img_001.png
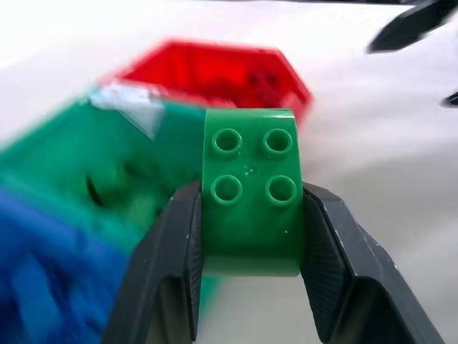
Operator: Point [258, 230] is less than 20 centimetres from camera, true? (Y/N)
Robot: Y
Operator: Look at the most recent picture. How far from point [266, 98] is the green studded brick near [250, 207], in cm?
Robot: approximately 23.5 centimetres
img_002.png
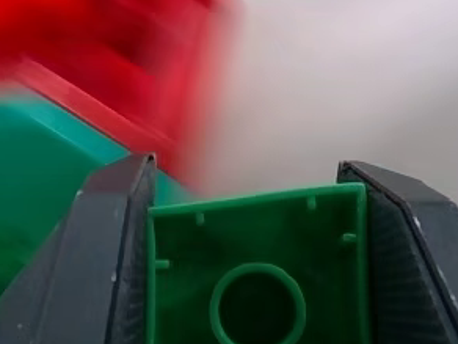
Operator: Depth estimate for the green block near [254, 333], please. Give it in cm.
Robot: approximately 8.4 centimetres
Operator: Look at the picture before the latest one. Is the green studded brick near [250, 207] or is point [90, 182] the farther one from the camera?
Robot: point [90, 182]
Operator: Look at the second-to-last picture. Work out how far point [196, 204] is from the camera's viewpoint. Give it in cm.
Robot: approximately 7.4 centimetres
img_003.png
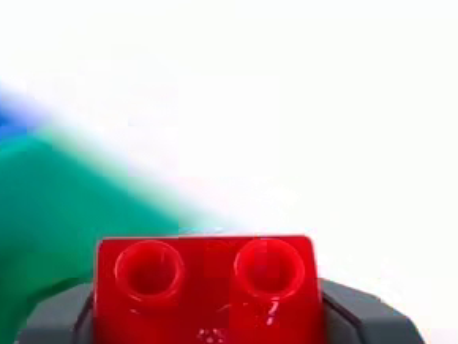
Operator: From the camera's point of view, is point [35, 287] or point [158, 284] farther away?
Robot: point [35, 287]
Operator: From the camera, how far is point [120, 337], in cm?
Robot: approximately 7.9 centimetres
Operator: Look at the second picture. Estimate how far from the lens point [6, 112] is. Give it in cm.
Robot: approximately 20.8 centimetres
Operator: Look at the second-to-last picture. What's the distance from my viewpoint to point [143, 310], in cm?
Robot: approximately 7.9 centimetres
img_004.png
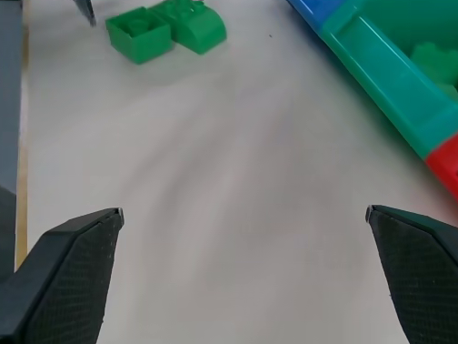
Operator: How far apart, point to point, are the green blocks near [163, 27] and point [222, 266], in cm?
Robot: approximately 17.1 centimetres
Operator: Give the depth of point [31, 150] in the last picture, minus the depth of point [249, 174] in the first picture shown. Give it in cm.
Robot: 11.5 centimetres
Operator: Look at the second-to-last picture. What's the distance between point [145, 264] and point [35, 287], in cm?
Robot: approximately 19.3 centimetres
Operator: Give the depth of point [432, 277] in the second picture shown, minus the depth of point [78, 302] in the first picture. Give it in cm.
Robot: -9.9 centimetres
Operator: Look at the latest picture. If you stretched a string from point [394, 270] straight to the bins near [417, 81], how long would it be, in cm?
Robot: approximately 13.9 centimetres
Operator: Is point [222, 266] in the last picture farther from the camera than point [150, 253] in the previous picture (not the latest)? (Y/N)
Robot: Y
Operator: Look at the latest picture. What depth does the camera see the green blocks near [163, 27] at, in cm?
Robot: approximately 24.9 centimetres
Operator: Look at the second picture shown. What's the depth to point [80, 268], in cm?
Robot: approximately 6.5 centimetres
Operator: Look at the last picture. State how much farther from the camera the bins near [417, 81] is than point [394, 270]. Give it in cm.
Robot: approximately 10.3 centimetres
